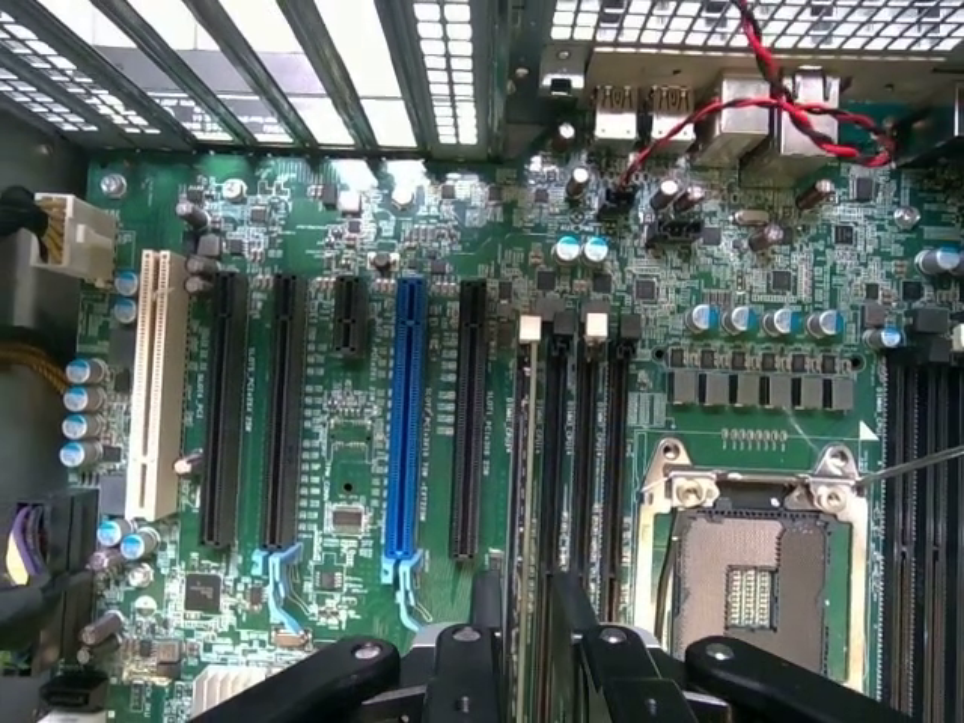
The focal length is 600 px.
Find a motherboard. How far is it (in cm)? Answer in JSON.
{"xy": [369, 384], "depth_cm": 20.0}
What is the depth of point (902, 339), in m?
0.197
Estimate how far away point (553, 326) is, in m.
0.182
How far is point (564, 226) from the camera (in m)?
0.202
